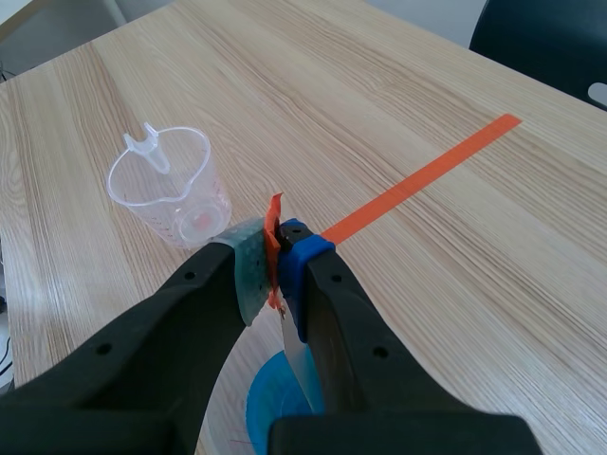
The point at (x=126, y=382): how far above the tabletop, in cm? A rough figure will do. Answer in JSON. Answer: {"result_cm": 23}
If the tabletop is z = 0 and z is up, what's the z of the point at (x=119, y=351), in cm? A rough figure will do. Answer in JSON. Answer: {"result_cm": 23}
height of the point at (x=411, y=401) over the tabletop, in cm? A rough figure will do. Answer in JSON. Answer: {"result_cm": 23}
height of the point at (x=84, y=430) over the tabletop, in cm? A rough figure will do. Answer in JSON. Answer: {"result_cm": 25}
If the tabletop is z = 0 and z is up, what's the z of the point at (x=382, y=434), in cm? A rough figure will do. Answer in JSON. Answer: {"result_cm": 24}
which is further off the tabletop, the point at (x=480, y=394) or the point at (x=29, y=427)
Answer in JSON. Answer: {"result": "point at (x=29, y=427)"}
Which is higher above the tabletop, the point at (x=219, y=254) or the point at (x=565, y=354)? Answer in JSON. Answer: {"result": "point at (x=219, y=254)"}
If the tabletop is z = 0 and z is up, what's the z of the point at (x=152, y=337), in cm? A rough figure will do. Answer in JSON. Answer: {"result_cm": 23}
